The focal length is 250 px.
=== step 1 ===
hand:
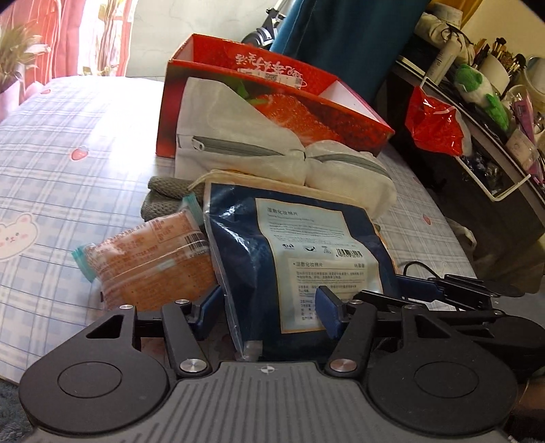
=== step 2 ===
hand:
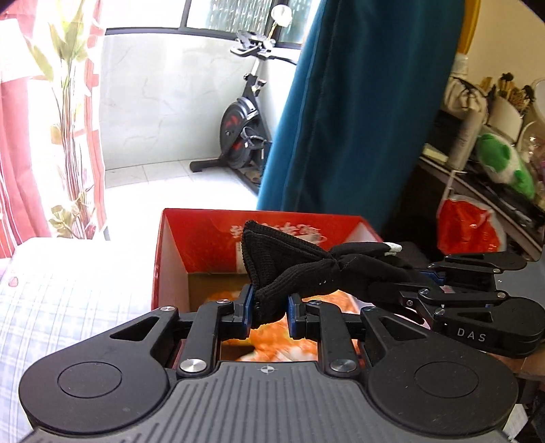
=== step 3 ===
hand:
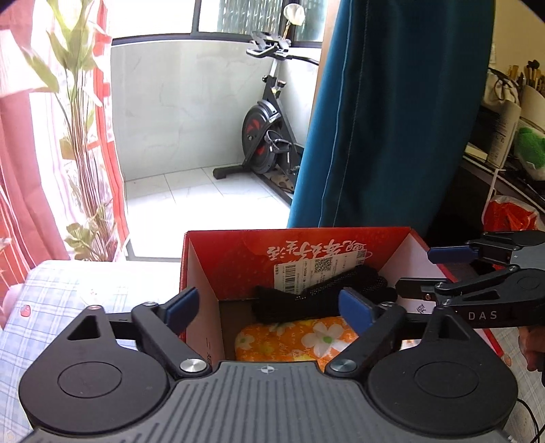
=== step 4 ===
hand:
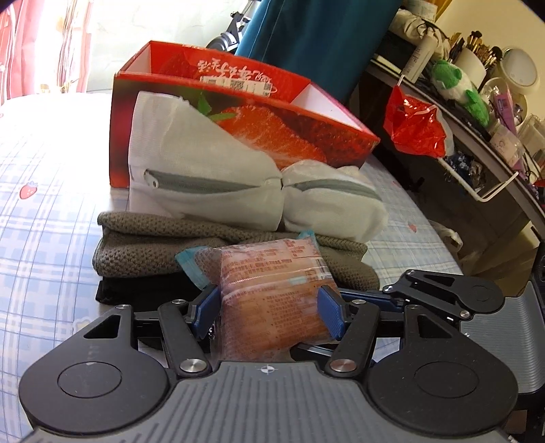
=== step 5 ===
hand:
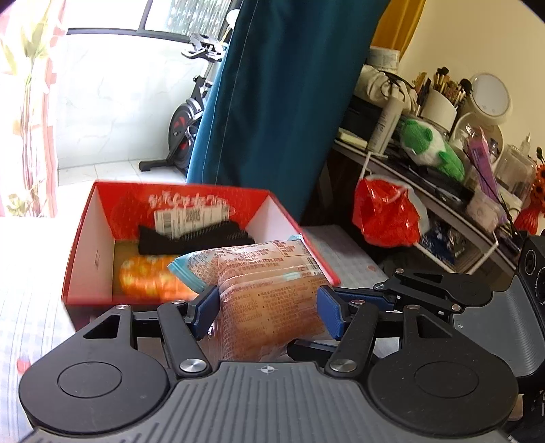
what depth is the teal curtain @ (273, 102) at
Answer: around 44.9 centimeters
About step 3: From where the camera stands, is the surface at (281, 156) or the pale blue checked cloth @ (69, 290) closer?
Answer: the pale blue checked cloth @ (69, 290)
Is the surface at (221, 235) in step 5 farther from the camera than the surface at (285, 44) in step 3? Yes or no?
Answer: no
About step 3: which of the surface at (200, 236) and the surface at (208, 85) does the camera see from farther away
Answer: the surface at (208, 85)
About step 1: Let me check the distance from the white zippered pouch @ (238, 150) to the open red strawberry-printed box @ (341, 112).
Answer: around 14.2 centimeters
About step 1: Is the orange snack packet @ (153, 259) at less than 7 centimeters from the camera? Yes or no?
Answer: no
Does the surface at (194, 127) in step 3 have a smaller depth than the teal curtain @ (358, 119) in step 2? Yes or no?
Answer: no
